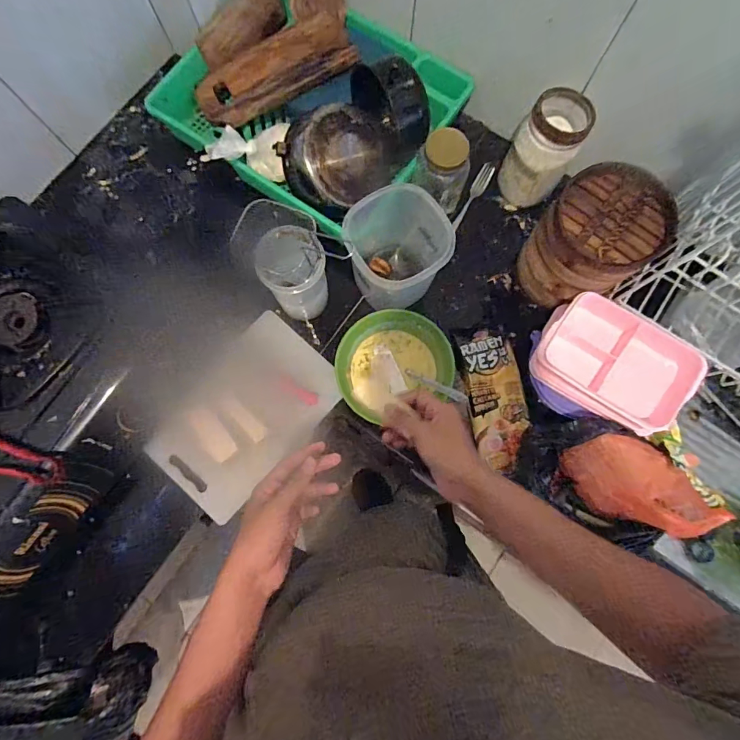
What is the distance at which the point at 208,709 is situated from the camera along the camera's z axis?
0.36 m

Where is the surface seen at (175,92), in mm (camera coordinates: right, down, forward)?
(-330, -469, 718)

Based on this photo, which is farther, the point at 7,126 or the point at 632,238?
the point at 7,126

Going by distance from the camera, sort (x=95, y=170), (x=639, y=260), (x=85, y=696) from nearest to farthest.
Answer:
(x=639, y=260) < (x=85, y=696) < (x=95, y=170)

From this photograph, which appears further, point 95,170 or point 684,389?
point 95,170

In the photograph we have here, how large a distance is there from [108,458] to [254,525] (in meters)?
0.34

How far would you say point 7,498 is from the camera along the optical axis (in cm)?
54.1

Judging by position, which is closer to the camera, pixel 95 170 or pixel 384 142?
pixel 384 142

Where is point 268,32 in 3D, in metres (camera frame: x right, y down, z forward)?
(-0.190, -0.635, 0.799)

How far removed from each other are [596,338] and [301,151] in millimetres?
512

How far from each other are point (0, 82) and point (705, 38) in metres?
0.99

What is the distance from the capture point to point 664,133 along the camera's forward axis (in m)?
0.64

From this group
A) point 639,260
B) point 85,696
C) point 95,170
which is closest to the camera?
point 639,260

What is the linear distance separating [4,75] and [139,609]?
2.729ft

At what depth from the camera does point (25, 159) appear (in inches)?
27.17

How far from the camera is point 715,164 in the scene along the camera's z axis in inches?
23.27

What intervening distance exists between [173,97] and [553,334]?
73.1 cm

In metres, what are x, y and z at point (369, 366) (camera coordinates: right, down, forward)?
(0.000, -0.005, 0.669)

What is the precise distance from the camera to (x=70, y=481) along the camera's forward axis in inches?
23.43

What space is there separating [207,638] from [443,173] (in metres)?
0.64

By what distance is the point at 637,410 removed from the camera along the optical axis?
627mm

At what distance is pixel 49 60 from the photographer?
68.8 cm

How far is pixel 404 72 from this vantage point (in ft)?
1.94
